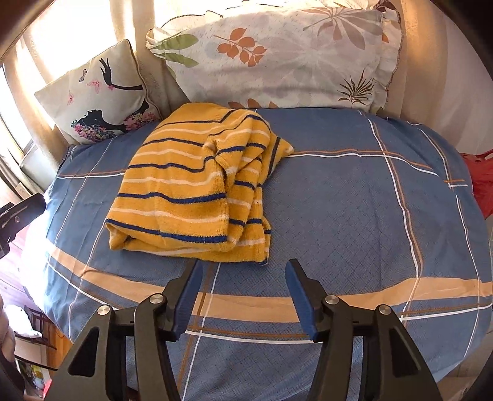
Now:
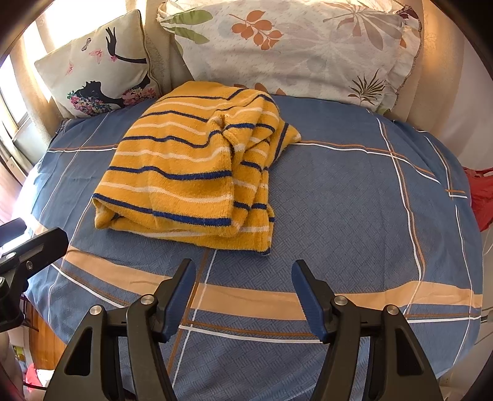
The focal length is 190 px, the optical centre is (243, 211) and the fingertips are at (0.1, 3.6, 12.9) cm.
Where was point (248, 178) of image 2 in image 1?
[242, 196]
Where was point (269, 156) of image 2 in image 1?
[262, 172]
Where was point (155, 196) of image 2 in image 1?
[161, 219]
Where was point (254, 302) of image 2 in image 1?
[256, 308]
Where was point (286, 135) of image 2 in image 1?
[278, 150]
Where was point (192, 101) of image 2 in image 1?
[188, 127]
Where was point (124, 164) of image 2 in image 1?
[132, 190]
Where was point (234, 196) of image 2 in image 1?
[230, 215]
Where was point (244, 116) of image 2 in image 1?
[233, 139]
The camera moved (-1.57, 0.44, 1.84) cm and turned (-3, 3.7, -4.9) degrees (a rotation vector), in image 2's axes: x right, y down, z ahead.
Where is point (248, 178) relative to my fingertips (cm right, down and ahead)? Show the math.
In image 1: (242, 196)
Lens distortion: small
Corrected for the turn = (242, 196) rotated by (3, -3.7, 4.9) degrees = (231, 185)
Parallax in x = 231 − 248 = -17 px
Pixels from centre = 231 − 243 = -12 px
Depth = (focal length × move right − pixels from centre × move ahead) / parallax = (190 × (-1.57) − (-12) × 1.84) / (-17) = (-298.3 − (-22.08)) / (-17) = -276.22 / (-17) = 16.2 cm
Right of the camera = (x − centre x) × depth / focal length = (248 − 243) × 16.2 / 190 = 0.4 cm
Down from the camera = (y − centre y) × depth / focal length = (178 − 211) × 16.2 / 190 = -2.8 cm
Offset = (right, down, depth) − fingertips = (0.4, -2.8, 16.2) − (0.1, 3.6, 12.9) = (0.3, -6.4, 3.3) cm
Between the fingers? no
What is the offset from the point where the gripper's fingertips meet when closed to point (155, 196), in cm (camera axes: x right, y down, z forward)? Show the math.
In image 1: (161, 219)
Lens distortion: small
Corrected for the turn = (161, 219) rotated by (3, -3.7, 4.9) degrees = (146, 201)
Parallax in x = 146 − 155 = -9 px, too small to triangulate
Depth ≈ 15.5 cm
Right of the camera ≈ -7.9 cm
Down from the camera ≈ -1.4 cm
Offset = (right, down, depth) − fingertips = (-7.9, -1.4, 15.5) − (0.1, 3.6, 12.9) = (-8.0, -5.0, 2.6) cm
Between the fingers? no
